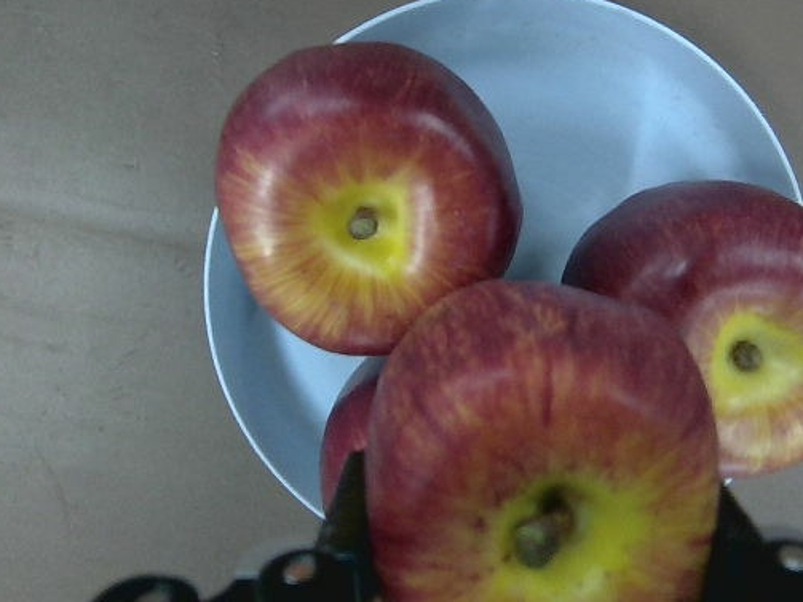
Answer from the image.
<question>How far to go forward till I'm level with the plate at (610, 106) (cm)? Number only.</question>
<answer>7.5</answer>
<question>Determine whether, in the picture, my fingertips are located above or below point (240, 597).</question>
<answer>above</answer>
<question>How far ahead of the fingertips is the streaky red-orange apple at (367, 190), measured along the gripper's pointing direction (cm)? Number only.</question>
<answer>1.2</answer>
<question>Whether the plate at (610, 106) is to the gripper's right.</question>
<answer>yes</answer>
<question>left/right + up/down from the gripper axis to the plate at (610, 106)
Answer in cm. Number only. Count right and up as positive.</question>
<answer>(3.0, 8.6)</answer>
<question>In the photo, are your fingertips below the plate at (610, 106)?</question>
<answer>yes</answer>
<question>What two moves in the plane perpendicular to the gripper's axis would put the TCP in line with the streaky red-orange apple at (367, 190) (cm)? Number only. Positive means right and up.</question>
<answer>(-3.5, 6.4)</answer>
